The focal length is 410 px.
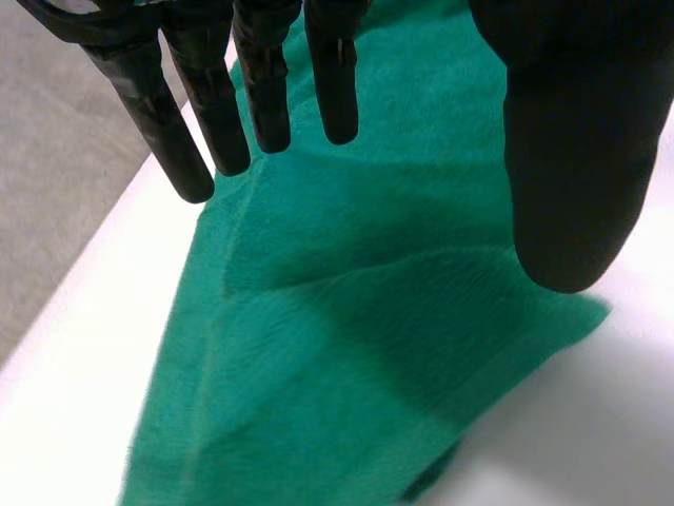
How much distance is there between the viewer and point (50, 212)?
2.032 ft

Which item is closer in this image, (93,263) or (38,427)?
(38,427)

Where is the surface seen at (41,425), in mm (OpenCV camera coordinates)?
(-312, 178, 431)

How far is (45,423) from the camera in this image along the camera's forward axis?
42.8 cm

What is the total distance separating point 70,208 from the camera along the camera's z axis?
2.080 feet

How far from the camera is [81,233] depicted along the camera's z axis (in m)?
0.649

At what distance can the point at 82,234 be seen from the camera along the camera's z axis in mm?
650

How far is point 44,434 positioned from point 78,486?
0.115m

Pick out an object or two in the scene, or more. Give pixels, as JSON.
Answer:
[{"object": "towel", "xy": [348, 349]}]

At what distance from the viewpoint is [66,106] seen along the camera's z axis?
610mm

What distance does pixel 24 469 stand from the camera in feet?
1.332

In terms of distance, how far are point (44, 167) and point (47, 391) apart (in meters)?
0.335

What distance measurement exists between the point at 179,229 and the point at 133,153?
29.3 cm

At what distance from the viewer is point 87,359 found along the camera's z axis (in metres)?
0.445

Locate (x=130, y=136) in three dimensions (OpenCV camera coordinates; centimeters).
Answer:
(-34.0, -19.6, 67.1)

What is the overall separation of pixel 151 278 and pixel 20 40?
41.1 cm

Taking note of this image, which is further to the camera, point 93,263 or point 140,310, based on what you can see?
point 93,263
